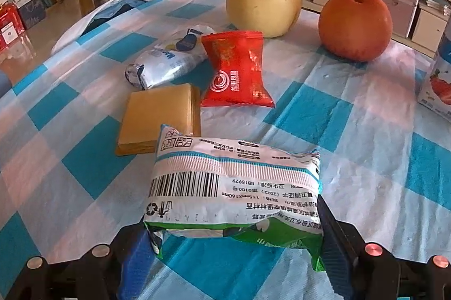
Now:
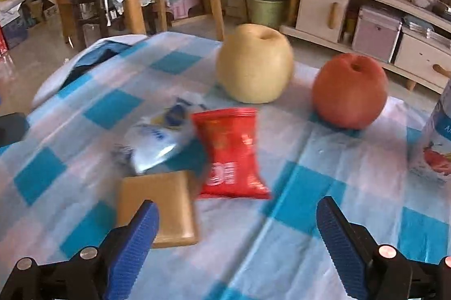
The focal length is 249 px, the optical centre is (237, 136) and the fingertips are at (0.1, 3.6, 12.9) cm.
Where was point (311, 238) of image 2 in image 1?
[315, 146]
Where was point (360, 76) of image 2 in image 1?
[364, 7]
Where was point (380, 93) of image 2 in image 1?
[383, 25]
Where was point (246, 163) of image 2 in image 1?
[251, 75]
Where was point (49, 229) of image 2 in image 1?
[54, 148]
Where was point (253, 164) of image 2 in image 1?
[258, 76]
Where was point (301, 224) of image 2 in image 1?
[305, 134]
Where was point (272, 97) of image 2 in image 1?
[280, 31]
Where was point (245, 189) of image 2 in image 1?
[249, 97]
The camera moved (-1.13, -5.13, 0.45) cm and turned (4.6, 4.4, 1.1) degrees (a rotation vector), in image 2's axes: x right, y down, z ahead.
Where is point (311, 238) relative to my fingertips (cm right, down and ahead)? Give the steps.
Match in image 1: (315, 146)
Lens distortion: too large to triangulate
Depth by eye ≈ 15.6 cm
Right of the camera ≈ 5.1 cm
Down from the camera ≈ 7.0 cm
From the fingertips = (right, down, depth) − fingertips = (5.1, 7.0, 15.6) − (0.1, 3.6, 12.9) = (5.0, 3.4, 2.7) cm
Between the fingers? no
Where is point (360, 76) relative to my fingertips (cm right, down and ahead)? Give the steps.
Match in image 1: (364, 7)
Lens distortion: too large to triangulate
Depth by eye ≈ 19.3 cm
Right of the camera ≈ 10.8 cm
Down from the camera ≈ -5.3 cm
From the fingertips = (right, down, depth) − fingertips = (10.8, -5.3, 19.3) − (0.1, 3.6, 12.9) = (10.7, -8.9, 6.4) cm
Between the fingers? no
